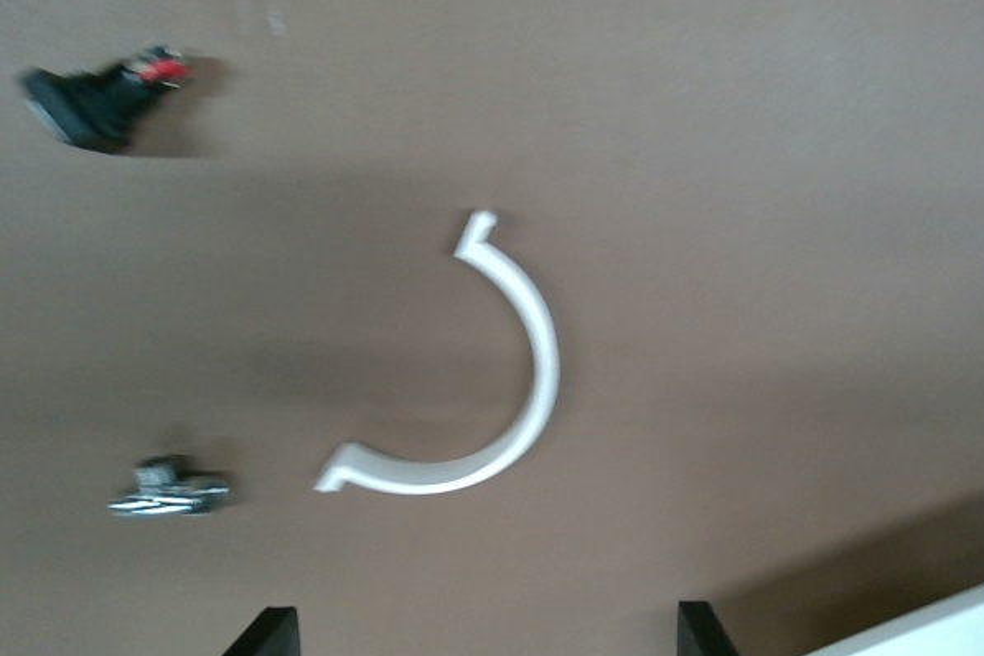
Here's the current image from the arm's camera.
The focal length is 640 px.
Q: i need the depth for the white curved bracket
Use centimetres. Reply in plain English.
A: The white curved bracket sits about 38.9 cm away.
Q: Whether the white curved bracket is to the gripper's right.
A: No
